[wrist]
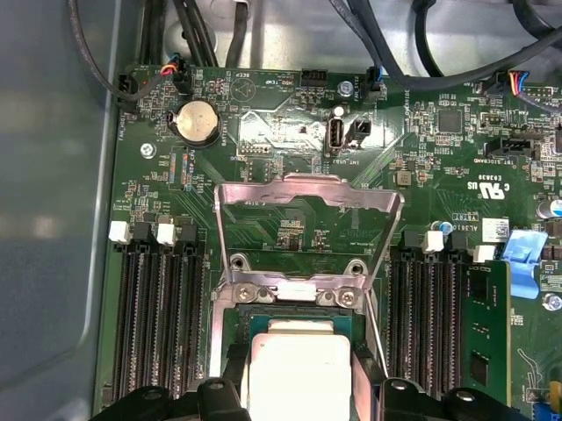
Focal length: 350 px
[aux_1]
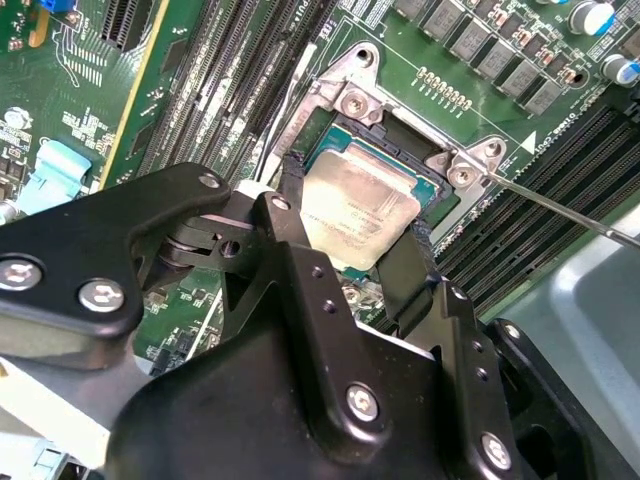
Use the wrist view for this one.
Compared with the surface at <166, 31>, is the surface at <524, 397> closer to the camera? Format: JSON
{"result": true}
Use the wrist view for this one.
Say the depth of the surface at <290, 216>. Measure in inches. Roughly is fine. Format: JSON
{"result_in": 7}
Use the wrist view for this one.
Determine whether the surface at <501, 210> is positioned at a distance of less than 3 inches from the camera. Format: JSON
{"result": false}
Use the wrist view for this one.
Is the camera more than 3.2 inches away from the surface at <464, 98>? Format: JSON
{"result": true}
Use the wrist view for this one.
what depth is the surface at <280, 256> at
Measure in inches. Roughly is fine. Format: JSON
{"result_in": 6}
